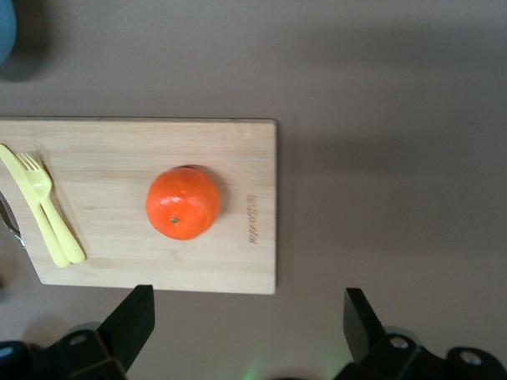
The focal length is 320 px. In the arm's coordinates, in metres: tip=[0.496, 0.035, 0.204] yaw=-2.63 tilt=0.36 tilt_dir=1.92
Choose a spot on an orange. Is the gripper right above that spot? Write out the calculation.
Orange: pixel (182, 205)
Spot straight below the gripper: (270, 159)
Error right in the image ≈ -0.084 m
Error up in the image ≈ -0.026 m
Image right, in the arm's axes = (cos(yaw), sin(yaw)) = (cos(-2.63), sin(-2.63)) = (-0.872, -0.490)
Image up, in the arm's axes = (-sin(yaw), cos(yaw)) = (0.490, -0.872)
Move = error right × image right + error up × image up = -0.084 × (-0.872, -0.490) + (-0.026) × (0.490, -0.872) = (0.061, 0.064) m
Target = tip + move = (0.496, 0.035) + (0.061, 0.064) = (0.557, 0.099) m
Length of the move = √(0.061² + 0.064²) = 0.088 m
Lined up (within 0.02 m)? 0.088 ≥ 0.02, so no
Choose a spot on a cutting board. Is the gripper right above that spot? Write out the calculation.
Cutting board: pixel (103, 163)
Spot straight below the gripper: (270, 159)
Error right in the image ≈ -0.186 m
Error up in the image ≈ -0.003 m
Image right, in the arm's axes = (cos(yaw), sin(yaw)) = (cos(-2.63), sin(-2.63)) = (-0.872, -0.490)
Image up, in the arm's axes = (-sin(yaw), cos(yaw)) = (0.490, -0.872)
Move = error right × image right + error up × image up = -0.186 × (-0.872, -0.490) + (-0.003) × (0.490, -0.872) = (0.161, 0.094) m
Target = tip + move = (0.496, 0.035) + (0.161, 0.094) = (0.657, 0.129) m
Length of the move = √(0.161² + 0.094²) = 0.186 m
Lined up (within 0.02 m)? 0.186 ≥ 0.02, so no
